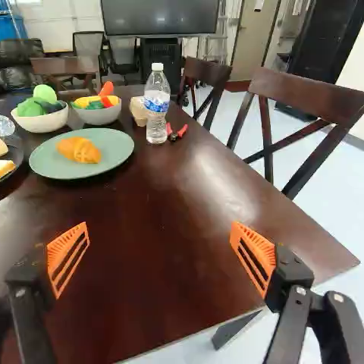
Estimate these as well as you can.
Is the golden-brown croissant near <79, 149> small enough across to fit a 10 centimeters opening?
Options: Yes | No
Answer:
Yes
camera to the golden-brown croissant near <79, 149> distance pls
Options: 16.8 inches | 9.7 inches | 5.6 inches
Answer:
16.8 inches
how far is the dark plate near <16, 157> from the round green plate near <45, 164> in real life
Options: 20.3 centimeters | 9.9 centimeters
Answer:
9.9 centimeters
